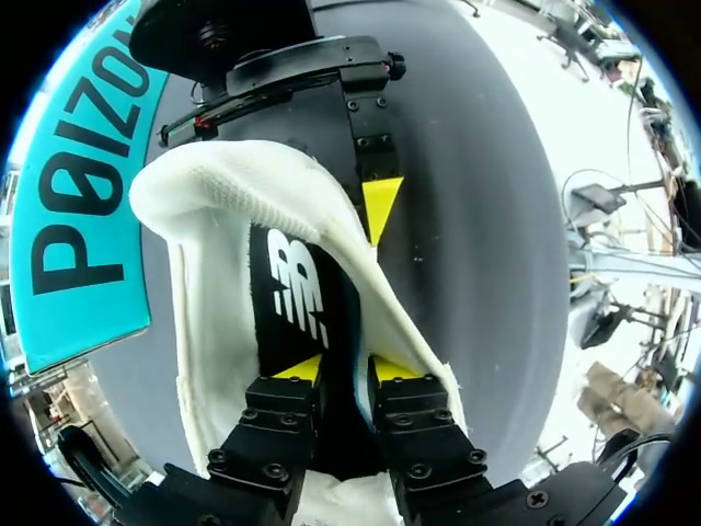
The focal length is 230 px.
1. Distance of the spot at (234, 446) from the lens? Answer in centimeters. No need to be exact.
around 5 cm
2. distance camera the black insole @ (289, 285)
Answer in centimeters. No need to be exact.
around 11 cm
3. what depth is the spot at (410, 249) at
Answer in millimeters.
around 147 mm
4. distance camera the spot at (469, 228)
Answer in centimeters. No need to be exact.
around 14 cm
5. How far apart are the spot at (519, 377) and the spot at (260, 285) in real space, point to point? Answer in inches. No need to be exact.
around 9 in
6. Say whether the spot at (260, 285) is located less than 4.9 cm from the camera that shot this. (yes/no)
no
